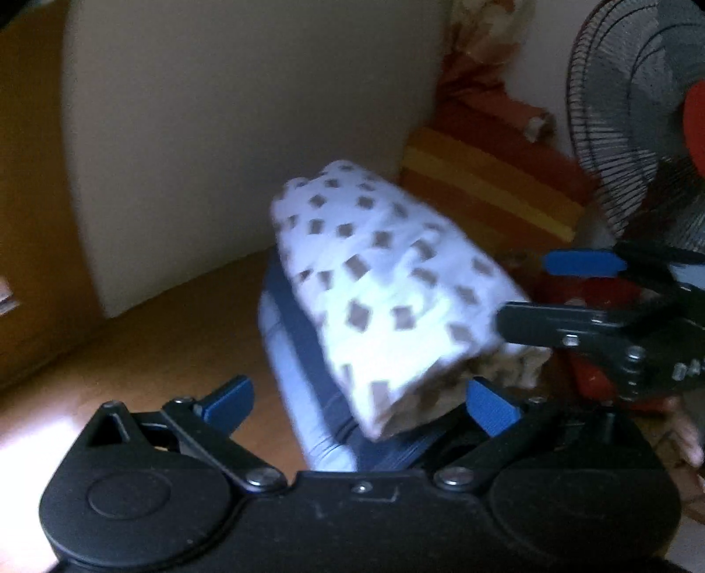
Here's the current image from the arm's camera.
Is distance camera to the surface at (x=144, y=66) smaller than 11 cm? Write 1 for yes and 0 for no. 0
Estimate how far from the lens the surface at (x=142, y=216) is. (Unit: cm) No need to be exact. 28 cm.
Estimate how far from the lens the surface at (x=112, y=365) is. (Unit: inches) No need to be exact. 11 in.
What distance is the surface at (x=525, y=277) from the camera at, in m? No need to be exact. 0.54 m.
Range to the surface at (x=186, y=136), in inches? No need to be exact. 11 in.
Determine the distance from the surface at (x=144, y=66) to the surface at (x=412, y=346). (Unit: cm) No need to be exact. 32 cm.
